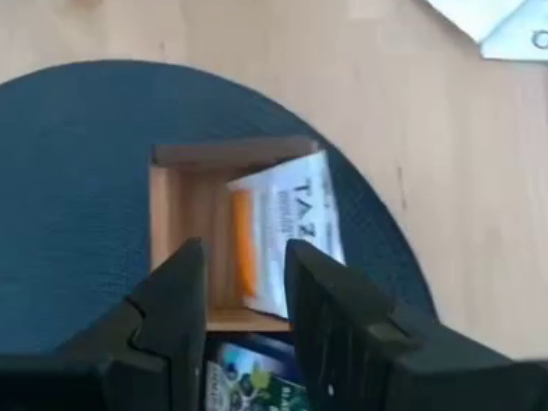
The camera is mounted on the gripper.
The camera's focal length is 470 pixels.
How far is the white-and-orange tea sachet at (289, 218) from point (289, 224), in inches?
About 0.1 inches
Need to know the nearer one: the white-and-orange tea sachet at (289, 218) or point (296, 294).
Point (296, 294)
Depth estimate for point (162, 336), please. Give it in inches.
About 2.6 inches
Judging from the image, how far is point (162, 336) from point (281, 133), in inches?
About 8.1 inches
